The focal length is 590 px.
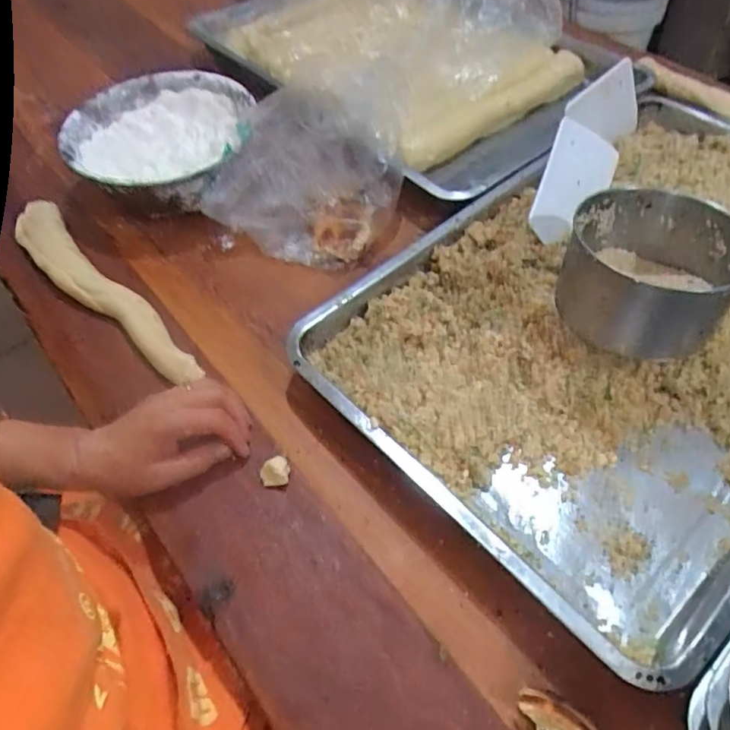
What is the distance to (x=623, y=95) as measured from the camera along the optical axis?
2.406 ft

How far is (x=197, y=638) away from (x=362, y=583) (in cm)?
14.1

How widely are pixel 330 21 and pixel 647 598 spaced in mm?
875

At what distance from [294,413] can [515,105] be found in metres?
0.553

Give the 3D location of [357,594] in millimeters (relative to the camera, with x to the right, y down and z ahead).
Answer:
(-6, 169, 436)

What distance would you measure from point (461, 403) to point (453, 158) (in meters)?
0.407

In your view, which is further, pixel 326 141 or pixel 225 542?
pixel 326 141

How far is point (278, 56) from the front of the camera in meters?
0.828

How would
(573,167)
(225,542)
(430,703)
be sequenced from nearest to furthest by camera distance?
(430,703), (225,542), (573,167)

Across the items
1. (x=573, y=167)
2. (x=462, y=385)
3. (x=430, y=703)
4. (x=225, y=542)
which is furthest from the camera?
(x=573, y=167)

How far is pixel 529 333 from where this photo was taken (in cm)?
53.1

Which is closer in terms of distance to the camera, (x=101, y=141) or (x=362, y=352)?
(x=362, y=352)

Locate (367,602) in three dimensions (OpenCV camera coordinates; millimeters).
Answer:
(2, 174, 434)

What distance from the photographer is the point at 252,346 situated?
581 millimetres

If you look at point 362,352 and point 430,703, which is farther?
point 362,352

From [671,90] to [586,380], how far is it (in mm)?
490

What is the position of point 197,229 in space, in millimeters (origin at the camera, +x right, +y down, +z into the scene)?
(-190, -154, 667)

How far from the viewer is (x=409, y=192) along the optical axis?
65.6cm

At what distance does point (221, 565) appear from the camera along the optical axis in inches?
17.49

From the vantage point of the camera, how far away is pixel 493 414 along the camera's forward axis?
0.510 m

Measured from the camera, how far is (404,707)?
394mm

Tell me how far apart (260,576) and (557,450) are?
0.259 metres

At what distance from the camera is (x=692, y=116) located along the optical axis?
727 mm
